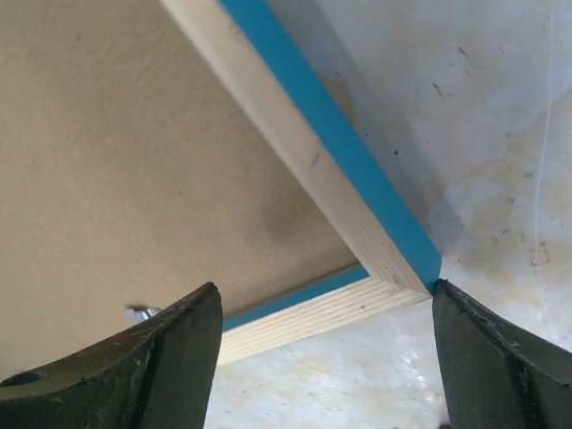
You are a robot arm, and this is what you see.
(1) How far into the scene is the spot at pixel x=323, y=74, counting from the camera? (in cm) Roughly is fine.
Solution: 14 cm.
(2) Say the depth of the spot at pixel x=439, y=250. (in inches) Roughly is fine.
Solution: 6 in.
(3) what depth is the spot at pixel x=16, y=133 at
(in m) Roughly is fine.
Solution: 0.20 m.
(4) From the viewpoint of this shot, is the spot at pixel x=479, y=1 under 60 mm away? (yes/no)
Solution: No.
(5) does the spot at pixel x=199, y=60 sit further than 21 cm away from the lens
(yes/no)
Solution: No.
